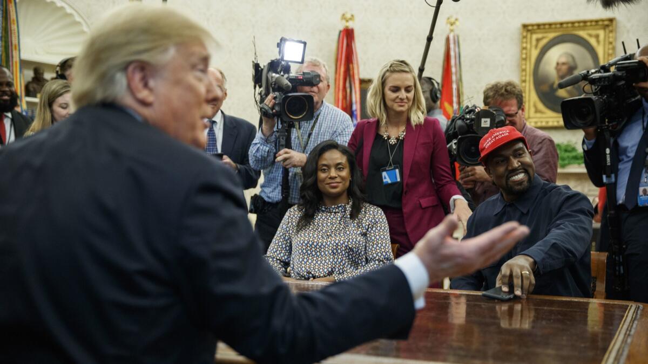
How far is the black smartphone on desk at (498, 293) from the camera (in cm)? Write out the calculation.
Edge pixels: (483, 291), (516, 297)
True span ≈ 10.3 cm
Span in the image = √((516 − 483)² + (297 − 291)²) = 34 px
Focal length ≈ 660 px
Distance = focal length × true span / span in the image = 660 × 10.3 / 34 = 199.9 cm
